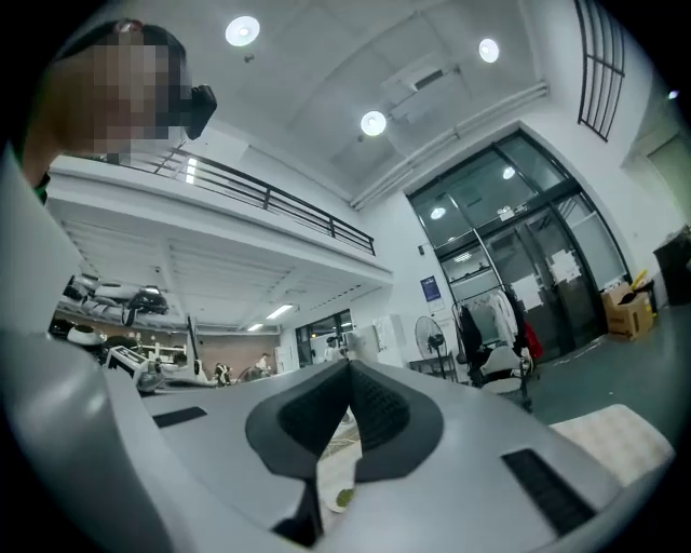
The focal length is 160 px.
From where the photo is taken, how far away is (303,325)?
19.146 ft

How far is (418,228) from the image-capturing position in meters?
3.49

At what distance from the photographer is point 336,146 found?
361.9 centimetres

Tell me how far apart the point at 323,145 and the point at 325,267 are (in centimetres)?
351.1

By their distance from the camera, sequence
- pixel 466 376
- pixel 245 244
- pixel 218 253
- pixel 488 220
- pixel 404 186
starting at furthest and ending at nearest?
1. pixel 404 186
2. pixel 488 220
3. pixel 466 376
4. pixel 218 253
5. pixel 245 244

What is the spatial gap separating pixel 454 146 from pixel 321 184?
355.3cm

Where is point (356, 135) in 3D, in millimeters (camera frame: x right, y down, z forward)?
(192, -3681, 3408)

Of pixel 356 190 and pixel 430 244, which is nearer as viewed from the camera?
pixel 430 244

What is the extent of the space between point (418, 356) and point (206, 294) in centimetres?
472.4

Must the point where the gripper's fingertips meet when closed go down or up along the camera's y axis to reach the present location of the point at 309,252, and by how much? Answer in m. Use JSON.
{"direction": "up", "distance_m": 0.409}

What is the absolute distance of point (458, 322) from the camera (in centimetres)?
260.0

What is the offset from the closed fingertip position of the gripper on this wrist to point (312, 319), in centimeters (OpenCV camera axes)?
(-127.3, 139.3, 536.2)

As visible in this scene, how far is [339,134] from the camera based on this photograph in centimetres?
333.0

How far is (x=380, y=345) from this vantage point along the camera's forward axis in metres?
3.25

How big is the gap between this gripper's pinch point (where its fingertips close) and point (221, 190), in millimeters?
2752

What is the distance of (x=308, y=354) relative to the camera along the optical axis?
5.62m

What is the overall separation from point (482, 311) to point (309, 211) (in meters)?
3.79

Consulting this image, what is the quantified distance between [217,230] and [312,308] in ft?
13.61

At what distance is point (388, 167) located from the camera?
4.10m

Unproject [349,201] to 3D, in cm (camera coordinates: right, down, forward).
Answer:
(-0.3, -221.6, 445.3)

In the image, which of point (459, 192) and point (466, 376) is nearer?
point (466, 376)

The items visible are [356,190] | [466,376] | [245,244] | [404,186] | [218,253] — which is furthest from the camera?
[356,190]

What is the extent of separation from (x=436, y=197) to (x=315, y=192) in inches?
117.59

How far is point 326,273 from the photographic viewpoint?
2.61 metres

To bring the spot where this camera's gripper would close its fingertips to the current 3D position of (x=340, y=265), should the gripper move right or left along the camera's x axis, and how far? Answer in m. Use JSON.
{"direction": "left", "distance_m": 0.134}

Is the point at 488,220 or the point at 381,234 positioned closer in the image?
the point at 488,220

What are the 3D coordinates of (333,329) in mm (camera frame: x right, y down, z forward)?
(-528, 1697, 5097)
